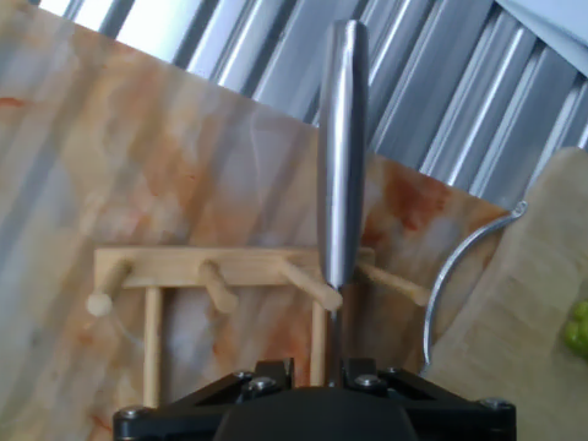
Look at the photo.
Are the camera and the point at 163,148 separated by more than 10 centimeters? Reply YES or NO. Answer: YES.
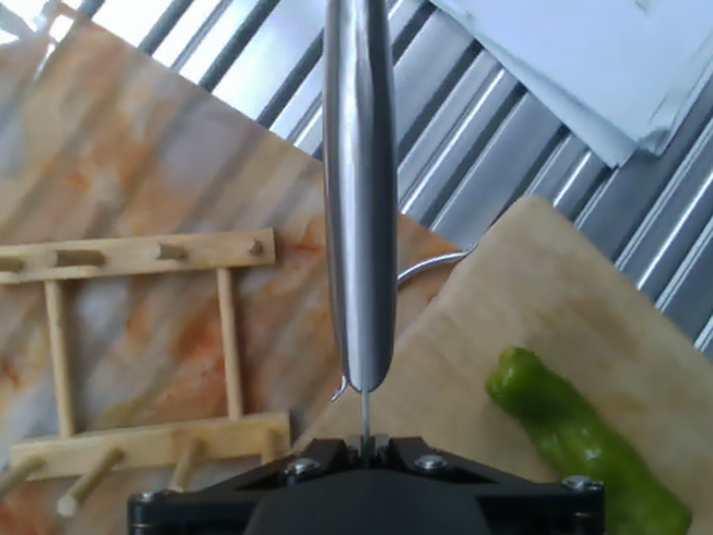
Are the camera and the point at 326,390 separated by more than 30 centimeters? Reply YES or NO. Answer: YES.
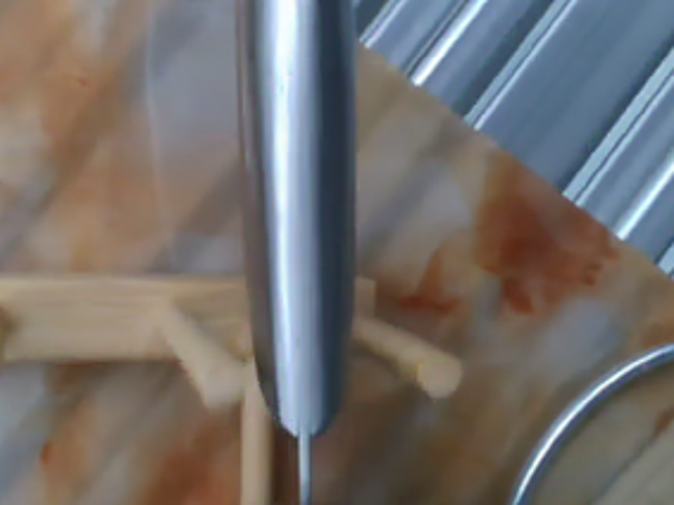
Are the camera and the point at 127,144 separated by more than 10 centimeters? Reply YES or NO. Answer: YES.
